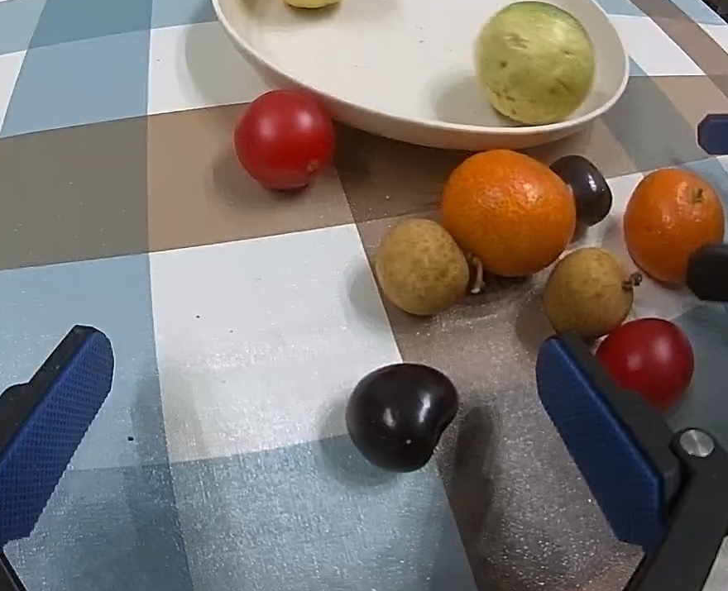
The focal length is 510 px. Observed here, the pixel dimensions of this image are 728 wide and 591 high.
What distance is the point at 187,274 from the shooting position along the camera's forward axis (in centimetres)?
16.9

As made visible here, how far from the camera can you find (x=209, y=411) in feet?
0.483

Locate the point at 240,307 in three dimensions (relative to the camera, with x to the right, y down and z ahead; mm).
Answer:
(-41, 4, 166)

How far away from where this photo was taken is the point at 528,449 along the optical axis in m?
0.153

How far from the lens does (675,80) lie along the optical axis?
275mm

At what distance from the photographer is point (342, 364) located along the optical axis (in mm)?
161

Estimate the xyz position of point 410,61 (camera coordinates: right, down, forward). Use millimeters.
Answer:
(25, -117, 238)

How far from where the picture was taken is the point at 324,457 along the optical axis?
14.6 centimetres

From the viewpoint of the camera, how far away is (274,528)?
0.437ft

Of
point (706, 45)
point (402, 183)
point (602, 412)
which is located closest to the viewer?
point (602, 412)

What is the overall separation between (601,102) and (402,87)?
3.82 inches

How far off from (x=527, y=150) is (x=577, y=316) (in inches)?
3.66

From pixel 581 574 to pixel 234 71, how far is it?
0.838 feet

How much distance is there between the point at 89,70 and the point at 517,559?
27.8 cm

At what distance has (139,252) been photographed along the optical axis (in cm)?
16.9

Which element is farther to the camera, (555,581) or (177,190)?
(177,190)

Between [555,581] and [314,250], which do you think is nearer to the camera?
[555,581]

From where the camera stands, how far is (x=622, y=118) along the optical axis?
0.241 meters

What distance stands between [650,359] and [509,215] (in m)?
0.067

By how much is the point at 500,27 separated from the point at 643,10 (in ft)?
0.836

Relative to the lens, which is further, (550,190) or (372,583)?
(550,190)

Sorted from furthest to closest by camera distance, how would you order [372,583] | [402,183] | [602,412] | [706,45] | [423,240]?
[706,45] > [402,183] > [423,240] > [372,583] > [602,412]

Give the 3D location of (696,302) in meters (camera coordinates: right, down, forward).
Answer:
(0.141, 0.011, 0.183)
